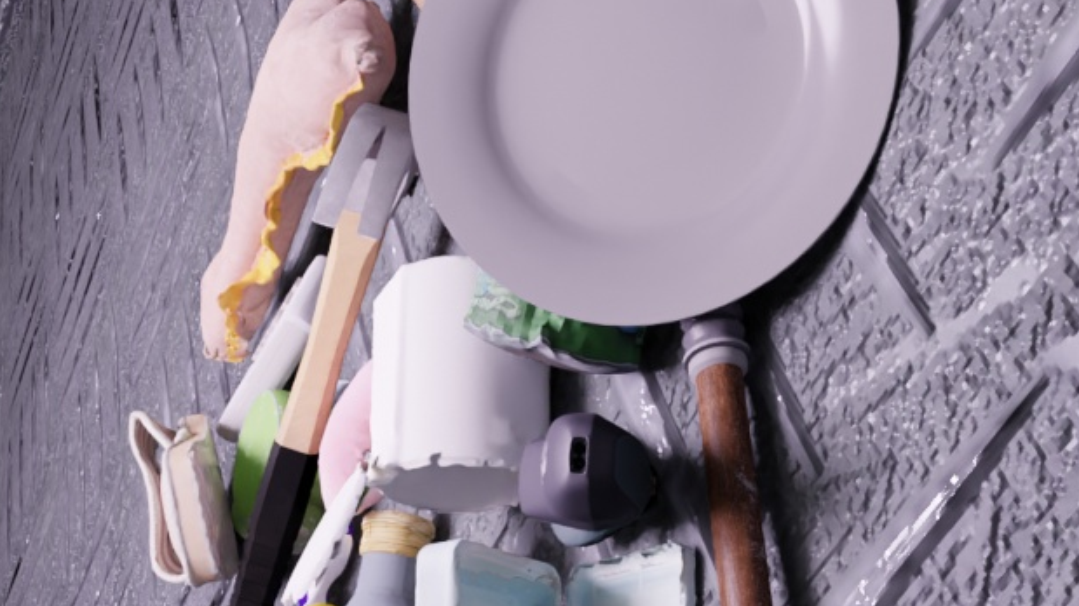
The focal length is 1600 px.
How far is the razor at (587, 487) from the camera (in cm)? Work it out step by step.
Edges: (518, 479), (657, 479)
Physical size across the view ≈ 4.8 cm
Size in the image = 657 − 518 = 139 px
Depth = focal length × physical size ÷ size in the image = 1600 × 4.8 ÷ 139 = 55.3 cm
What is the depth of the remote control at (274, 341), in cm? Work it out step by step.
Edges: (325, 258), (227, 440)
Physical size across the view ≈ 12.8 cm
Size in the image = √((325 − 227)² + (440 − 258)²) = 207 px
Depth = focal length × physical size ÷ size in the image = 1600 × 12.8 ÷ 207 = 98.9 cm
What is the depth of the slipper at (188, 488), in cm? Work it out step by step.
Edges: (145, 412), (175, 584)
Physical size across the view ≈ 10.5 cm
Size in the image = √((175 − 145)² + (584 − 412)²) = 175 px
Depth = focal length × physical size ÷ size in the image = 1600 × 10.5 ÷ 175 = 96.0 cm
